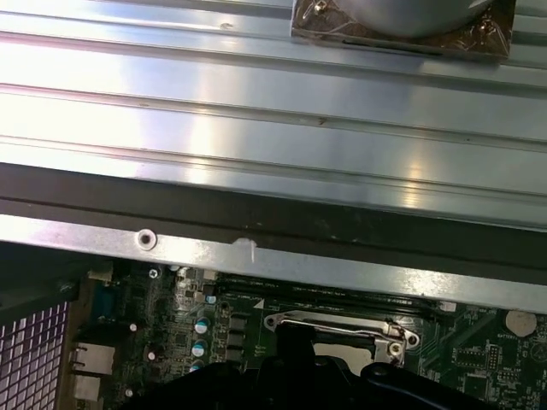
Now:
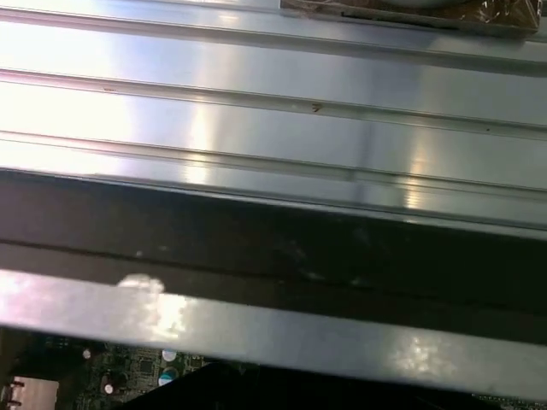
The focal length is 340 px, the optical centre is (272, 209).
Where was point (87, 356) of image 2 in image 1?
[134, 329]
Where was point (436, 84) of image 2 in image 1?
[424, 102]
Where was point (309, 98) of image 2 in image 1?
[316, 113]
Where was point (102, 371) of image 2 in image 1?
[143, 342]
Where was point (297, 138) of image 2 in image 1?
[306, 148]
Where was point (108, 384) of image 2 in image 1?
[151, 352]
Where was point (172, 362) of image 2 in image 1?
[202, 335]
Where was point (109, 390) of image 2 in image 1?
[152, 357]
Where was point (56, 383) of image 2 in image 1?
[113, 349]
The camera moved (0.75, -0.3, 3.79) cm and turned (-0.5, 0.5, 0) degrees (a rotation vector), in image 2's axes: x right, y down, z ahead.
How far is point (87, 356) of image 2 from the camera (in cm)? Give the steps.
Same point in image 1: (134, 329)
Lens distortion: small
With the camera's turn undone = (134, 329) rotated by (0.5, -0.5, 0) degrees = (131, 326)
Disparity in x = 131 - 87 = 44 px
Pixels from centre = 131 - 272 = -141 px
Depth = (focal length * move right - pixels from centre * move ahead) / disparity = (340 * 0.75 - (-141) * 3.79) / 44 = (255 - (-534.39)) / 44 = 789.39 / 44 = 17.9 cm
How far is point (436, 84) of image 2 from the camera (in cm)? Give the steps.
Same point in image 1: (424, 102)
Lens distortion: small
With the camera's turn undone = (424, 102) rotated by (0.5, -0.5, 0) degrees = (421, 99)
Disparity in x = 421 - 436 = -15 px
Pixels from centre = 421 - 272 = 149 px
Depth = (focal length * move right - pixels from centre * move ahead) / disparity = (340 * 0.75 - 149 * 3.79) / (-15) = (255 - 564.71) / (-15) = -309.71 / (-15) = 20.6 cm
